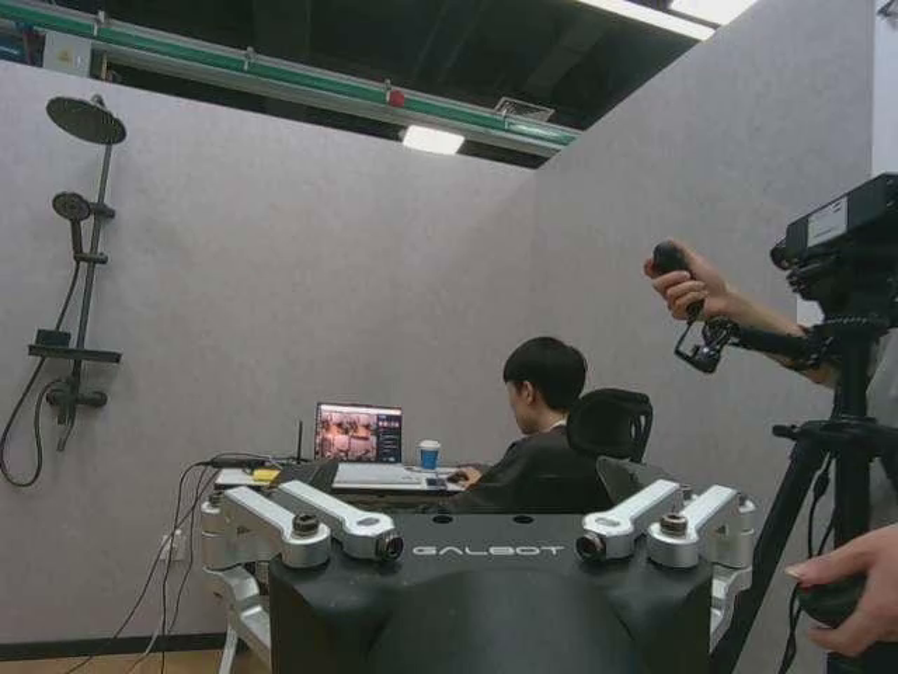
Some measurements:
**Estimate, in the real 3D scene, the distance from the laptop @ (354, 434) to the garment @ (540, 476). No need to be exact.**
about 1.1 m

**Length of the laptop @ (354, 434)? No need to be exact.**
about 0.3 m

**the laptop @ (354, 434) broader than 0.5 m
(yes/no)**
no

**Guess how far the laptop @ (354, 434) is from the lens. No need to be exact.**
about 2.2 m

